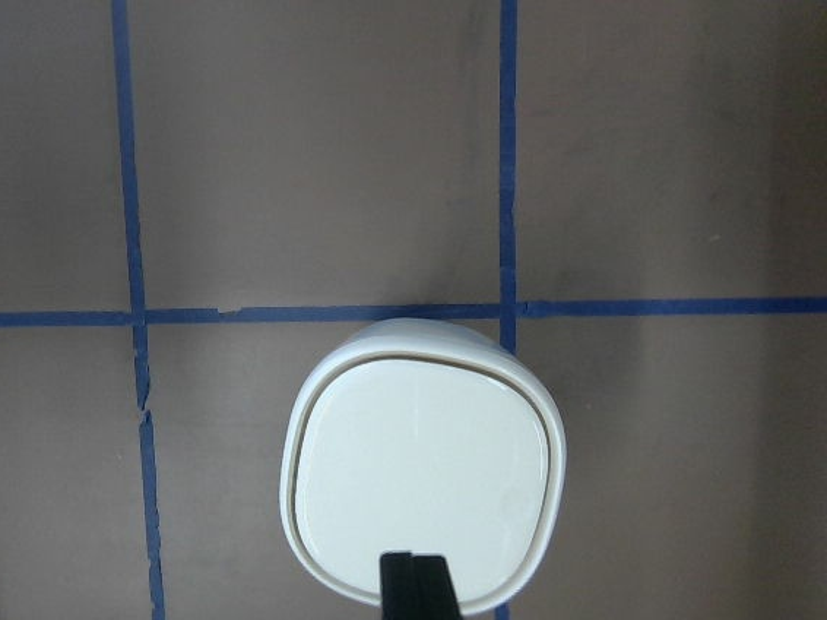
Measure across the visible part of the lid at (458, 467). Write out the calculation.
Actual size ≈ 12.8 cm
Endpoints: (286, 449), (562, 479)
Size in the image = √((562 - 286)² + (479 - 449)²) = 278 px
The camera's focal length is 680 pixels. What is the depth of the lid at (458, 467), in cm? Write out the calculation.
Depth = focal length · actual size / size in the image = 680 · 12.8 / 278 = 31.3 cm
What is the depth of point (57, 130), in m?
0.434
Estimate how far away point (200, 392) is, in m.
0.459
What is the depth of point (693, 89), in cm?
40.3
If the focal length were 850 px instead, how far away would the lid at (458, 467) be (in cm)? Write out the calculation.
Depth = focal length · actual size / size in the image = 850 · 12.8 / 278 = 39.1 cm
